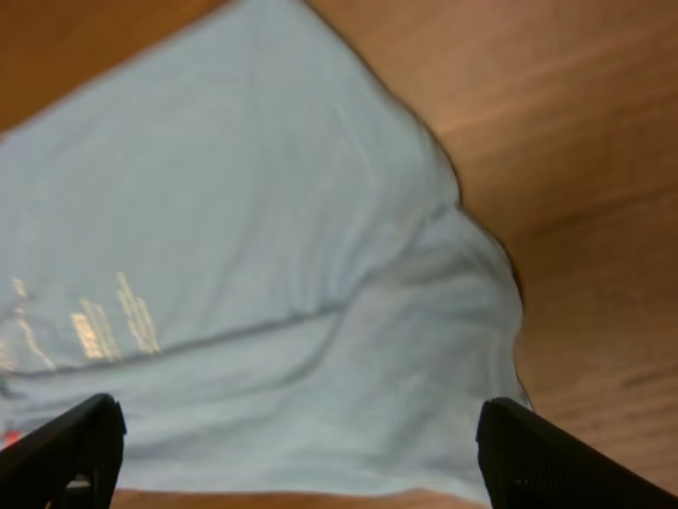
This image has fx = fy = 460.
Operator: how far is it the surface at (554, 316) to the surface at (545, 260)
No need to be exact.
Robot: 3 cm.
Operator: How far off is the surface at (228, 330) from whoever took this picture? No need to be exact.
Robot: 32 cm.
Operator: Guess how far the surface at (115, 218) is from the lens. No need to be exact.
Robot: 33 cm.
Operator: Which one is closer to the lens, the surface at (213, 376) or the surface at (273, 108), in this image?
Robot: The surface at (273, 108).
